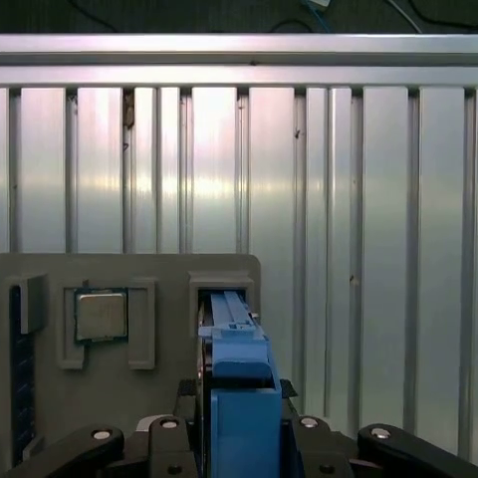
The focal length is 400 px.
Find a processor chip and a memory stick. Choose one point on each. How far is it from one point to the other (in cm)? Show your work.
Processor chip: pixel (101, 315), depth ≈ 26.0 cm
Memory stick: pixel (16, 378), depth ≈ 25.0 cm
Gap in the image plane ≈ 6.5 cm
Depth gap = 26.0 − 25.0 = 1.0 cm
Total distance = √(gap in the image plane² + depth gap²) = √(6.5² + 1.0²) = 6.6 cm
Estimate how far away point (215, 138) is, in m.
0.275
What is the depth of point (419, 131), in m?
0.274
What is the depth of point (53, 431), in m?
0.270
